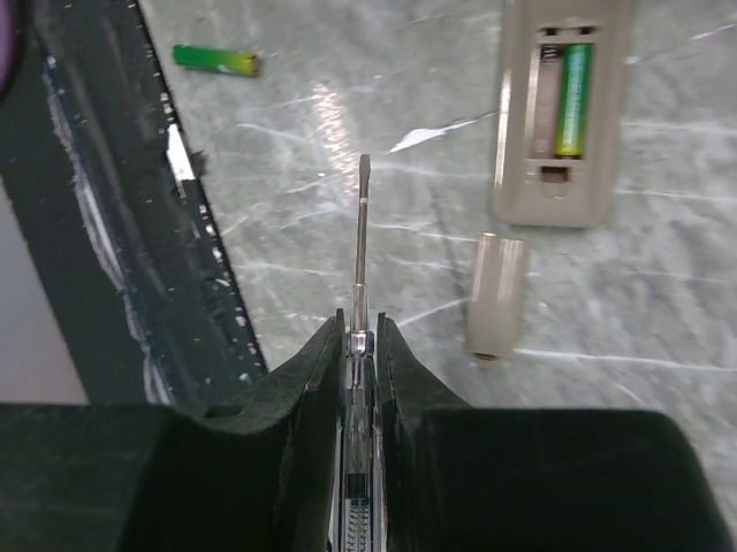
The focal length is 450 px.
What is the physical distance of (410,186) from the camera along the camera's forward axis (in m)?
0.218

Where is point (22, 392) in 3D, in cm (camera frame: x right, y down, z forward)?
(-22.6, 7.6, 28.5)

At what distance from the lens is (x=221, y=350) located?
0.251 metres

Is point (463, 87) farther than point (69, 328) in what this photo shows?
No

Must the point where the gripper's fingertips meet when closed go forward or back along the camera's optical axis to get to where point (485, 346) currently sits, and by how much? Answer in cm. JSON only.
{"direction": "forward", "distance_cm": 6.3}

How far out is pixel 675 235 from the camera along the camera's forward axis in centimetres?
19.7

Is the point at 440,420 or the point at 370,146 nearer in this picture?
the point at 440,420

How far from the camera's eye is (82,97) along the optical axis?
0.805ft

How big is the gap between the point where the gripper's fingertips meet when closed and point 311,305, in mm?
93

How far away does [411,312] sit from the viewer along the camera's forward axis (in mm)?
227

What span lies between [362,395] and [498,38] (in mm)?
170

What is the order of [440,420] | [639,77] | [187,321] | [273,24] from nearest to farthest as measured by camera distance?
[440,420] → [639,77] → [273,24] → [187,321]

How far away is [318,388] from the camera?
8.9cm

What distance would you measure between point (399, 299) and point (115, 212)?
16.5 centimetres

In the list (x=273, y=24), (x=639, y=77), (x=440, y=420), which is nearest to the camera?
(x=440, y=420)

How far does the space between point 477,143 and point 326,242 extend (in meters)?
0.087

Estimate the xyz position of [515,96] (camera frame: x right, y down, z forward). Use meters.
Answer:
(0.062, -0.080, 0.203)

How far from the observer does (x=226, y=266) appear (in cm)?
24.4

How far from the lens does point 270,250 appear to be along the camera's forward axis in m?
0.238

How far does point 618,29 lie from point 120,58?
9.62 inches

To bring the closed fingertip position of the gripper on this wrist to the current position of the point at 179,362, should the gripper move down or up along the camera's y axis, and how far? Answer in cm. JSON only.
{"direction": "down", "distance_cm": 3.2}

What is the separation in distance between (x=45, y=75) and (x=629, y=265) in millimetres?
318

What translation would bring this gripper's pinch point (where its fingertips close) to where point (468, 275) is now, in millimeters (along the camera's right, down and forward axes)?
(49, -18, 69)

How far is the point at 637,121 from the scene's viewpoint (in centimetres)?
19.4

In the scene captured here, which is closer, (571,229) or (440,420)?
(440,420)

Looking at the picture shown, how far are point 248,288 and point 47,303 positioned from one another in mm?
131

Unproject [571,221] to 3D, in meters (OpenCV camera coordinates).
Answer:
(0.089, -0.024, 0.205)
